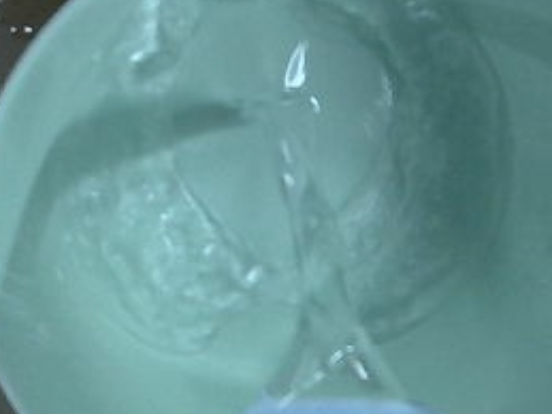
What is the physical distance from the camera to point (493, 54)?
0.185m

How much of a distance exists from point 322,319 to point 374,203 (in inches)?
1.07

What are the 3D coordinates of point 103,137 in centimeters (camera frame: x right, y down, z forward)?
(-3.4, -1.3, 19.0)

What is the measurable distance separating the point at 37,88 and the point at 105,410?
0.066 meters

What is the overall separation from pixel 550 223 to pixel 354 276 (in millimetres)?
42

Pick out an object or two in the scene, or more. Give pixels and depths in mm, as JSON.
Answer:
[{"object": "bowl", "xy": [77, 359], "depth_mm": 190}]

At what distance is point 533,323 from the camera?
19.4cm

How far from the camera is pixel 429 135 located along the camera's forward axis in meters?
0.202

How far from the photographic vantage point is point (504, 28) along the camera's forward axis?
0.177m

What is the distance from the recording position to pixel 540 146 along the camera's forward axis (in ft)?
0.623

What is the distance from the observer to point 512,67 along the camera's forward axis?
7.25 inches

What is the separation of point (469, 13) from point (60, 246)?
9.0 centimetres

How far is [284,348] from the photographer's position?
211mm

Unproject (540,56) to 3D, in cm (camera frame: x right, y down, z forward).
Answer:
(4.7, -2.7, 17.7)

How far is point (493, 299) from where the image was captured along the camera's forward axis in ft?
0.662
